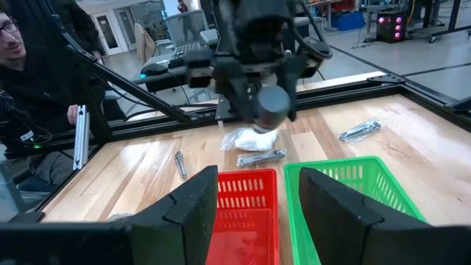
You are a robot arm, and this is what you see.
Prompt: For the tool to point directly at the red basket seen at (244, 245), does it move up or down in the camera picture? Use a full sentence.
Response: To be aimed dead at the red basket seen at (244, 245), I should move in my camera view down.

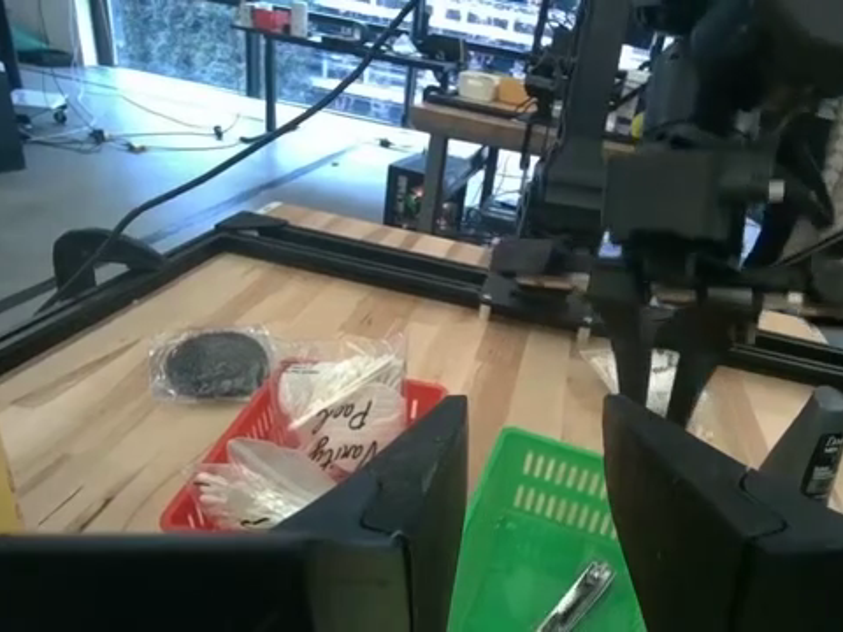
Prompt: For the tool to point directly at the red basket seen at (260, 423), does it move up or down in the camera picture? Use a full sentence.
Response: To be aimed dead at the red basket seen at (260, 423), I should move in my camera view down.

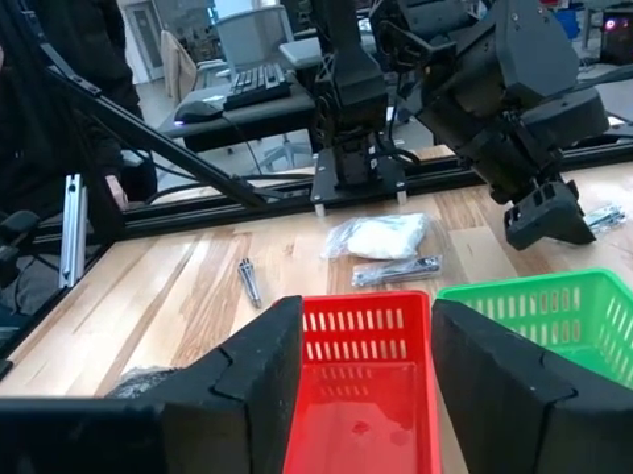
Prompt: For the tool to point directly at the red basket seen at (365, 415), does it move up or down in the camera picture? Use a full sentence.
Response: To be aimed dead at the red basket seen at (365, 415), I should move in my camera view down.

